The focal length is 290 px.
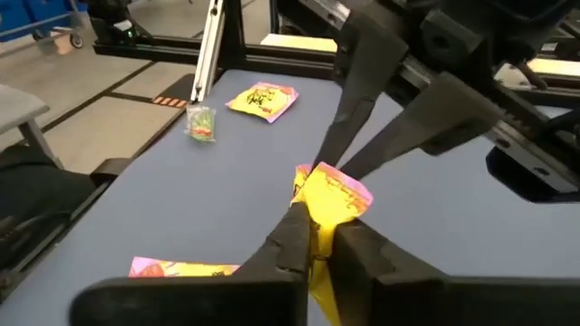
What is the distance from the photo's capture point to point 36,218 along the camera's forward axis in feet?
0.772

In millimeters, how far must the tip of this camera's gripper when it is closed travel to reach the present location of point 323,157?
26

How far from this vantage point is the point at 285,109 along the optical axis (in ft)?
1.253

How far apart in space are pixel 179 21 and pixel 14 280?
3474mm

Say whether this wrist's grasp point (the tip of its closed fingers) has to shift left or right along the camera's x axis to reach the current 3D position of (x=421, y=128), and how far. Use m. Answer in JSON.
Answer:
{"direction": "right", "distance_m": 0.042}

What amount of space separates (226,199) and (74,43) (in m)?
3.033

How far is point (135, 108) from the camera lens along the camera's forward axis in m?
1.787

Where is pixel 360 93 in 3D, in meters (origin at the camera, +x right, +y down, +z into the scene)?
(0.029, -0.030, 0.124)

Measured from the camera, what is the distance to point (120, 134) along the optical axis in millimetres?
1583

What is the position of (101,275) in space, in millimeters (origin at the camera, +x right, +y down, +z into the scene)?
(-141, 82, 214)

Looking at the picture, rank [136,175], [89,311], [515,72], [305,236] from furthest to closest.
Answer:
[515,72]
[136,175]
[305,236]
[89,311]

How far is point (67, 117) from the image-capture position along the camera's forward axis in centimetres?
171.7

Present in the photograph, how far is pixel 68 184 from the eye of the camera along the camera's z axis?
18.92 inches

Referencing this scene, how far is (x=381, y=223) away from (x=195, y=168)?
0.190 m

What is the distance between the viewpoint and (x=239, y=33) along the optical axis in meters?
0.444

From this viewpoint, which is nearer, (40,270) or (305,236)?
(305,236)

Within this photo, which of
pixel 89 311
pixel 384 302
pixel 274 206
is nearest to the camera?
pixel 89 311

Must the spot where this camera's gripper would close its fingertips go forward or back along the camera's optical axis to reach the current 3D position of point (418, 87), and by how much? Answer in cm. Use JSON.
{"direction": "forward", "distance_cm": 3.4}

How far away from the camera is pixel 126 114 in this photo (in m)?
1.733

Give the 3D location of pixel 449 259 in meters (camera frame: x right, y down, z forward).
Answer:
(0.121, 0.073, 0.223)

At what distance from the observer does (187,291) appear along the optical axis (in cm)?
3.4

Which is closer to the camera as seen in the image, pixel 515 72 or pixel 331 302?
pixel 331 302

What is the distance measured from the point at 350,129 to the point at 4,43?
3166mm

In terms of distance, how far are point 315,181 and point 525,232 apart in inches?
9.29

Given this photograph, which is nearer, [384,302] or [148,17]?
[384,302]

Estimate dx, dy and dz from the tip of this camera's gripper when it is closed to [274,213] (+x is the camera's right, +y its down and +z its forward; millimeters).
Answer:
(-26, 24, 149)

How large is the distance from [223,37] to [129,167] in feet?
0.829
